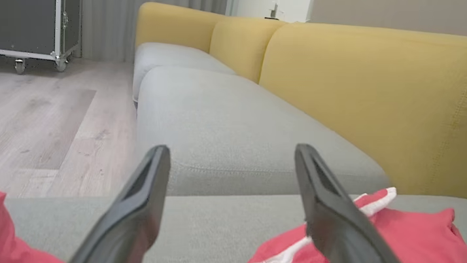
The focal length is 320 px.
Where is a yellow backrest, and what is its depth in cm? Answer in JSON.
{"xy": [429, 97], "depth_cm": 74.2}
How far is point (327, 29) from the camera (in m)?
1.246
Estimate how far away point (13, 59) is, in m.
2.530
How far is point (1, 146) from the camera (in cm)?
121.6
